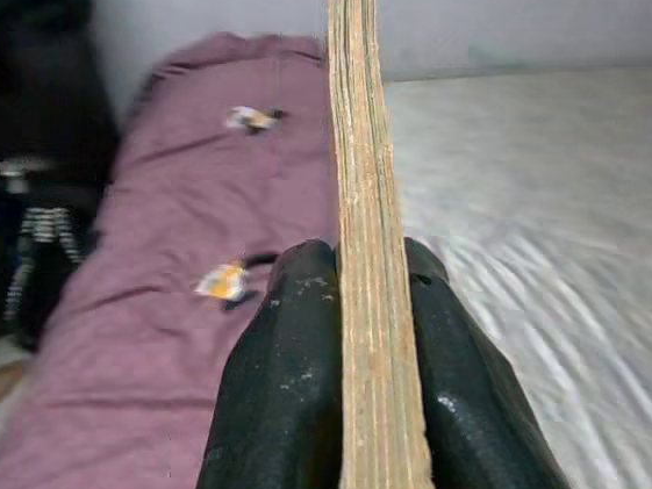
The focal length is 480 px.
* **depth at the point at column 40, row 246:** 0.92 m
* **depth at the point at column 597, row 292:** 0.60 m
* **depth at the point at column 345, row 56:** 0.10 m
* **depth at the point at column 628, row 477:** 0.42 m
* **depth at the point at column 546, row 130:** 0.97 m
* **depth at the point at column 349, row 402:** 0.06 m
